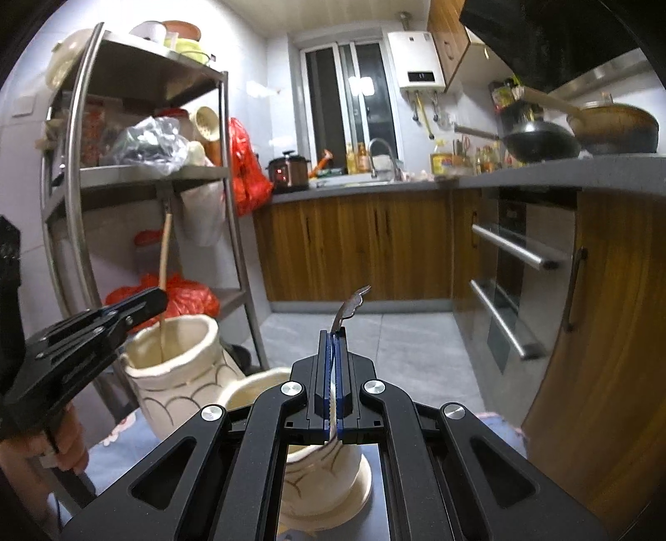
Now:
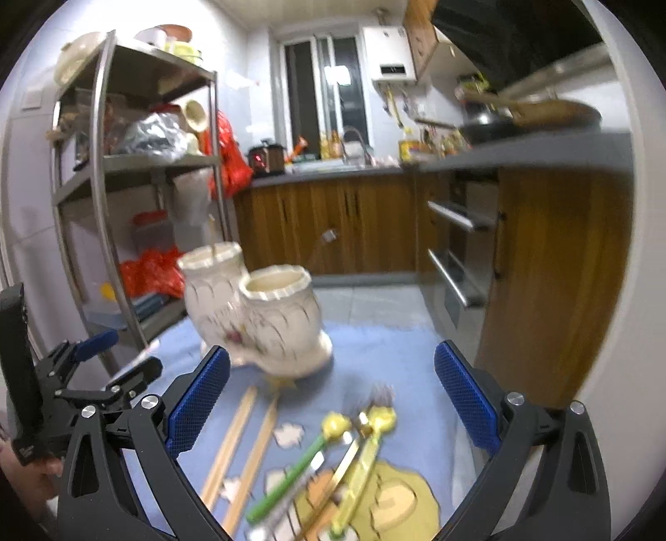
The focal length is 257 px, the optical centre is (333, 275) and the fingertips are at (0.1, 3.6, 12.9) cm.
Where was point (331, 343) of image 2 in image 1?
[370, 471]
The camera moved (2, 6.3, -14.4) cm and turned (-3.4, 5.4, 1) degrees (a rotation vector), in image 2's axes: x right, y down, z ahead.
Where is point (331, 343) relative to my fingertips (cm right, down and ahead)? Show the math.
Same point in image 1: (370, 471)
Lens distortion: too large to triangulate
Estimated depth ≈ 31.6 cm
Right of the camera ≈ -0.3 cm
Down from the camera ≈ 8.6 cm
From the fingertips = (right, down, depth) - fingertips = (-0.3, 8.6, 31.6) - (0.1, 3.6, 12.9) = (-0.4, 5.0, 18.7) cm
Between the fingers? no
